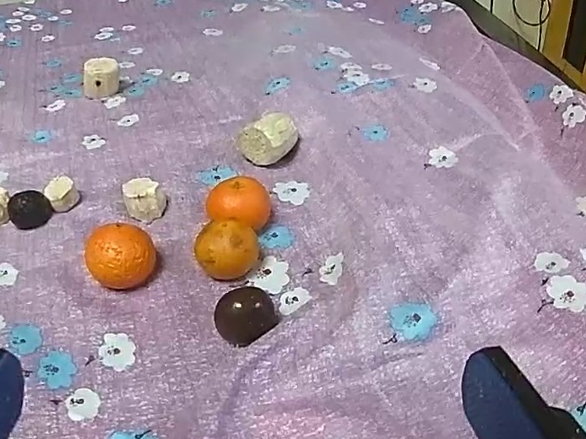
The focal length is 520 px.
would one of the oranges be more than 0.05 meters across
no
Ignore everything else; how wide is the plum? Answer in a sentence.
A grasp on the plum requires a jaw opening of about 0.028 meters.
How far away does the plum sit from the point where this was shot? Answer in a sentence.
Looking through the camera, the plum is about 0.219 meters away.
